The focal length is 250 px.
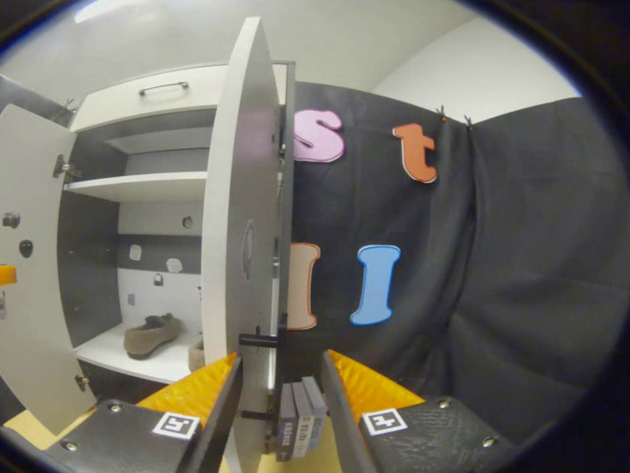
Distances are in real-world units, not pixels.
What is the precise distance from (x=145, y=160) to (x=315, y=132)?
1.846ft

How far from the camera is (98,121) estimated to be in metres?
0.323

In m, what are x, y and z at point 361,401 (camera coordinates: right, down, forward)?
(0.024, 0.079, 0.083)

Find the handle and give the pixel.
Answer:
[258, 340]

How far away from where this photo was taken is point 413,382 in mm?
845

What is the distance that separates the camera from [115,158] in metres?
0.508

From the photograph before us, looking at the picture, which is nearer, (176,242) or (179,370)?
(179,370)

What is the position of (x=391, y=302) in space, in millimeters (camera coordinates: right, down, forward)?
(269, 250, 791)

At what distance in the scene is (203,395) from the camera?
80 millimetres

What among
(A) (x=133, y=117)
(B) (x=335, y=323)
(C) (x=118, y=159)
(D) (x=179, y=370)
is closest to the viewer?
(A) (x=133, y=117)

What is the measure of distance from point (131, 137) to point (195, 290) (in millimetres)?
529

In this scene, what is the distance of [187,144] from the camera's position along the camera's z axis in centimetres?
56.7

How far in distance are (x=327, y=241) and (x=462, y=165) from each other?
0.662m

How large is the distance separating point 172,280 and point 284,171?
528 millimetres

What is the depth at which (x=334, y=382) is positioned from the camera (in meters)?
0.100

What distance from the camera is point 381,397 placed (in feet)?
0.281

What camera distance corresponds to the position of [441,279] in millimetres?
776

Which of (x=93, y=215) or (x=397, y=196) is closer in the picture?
(x=93, y=215)
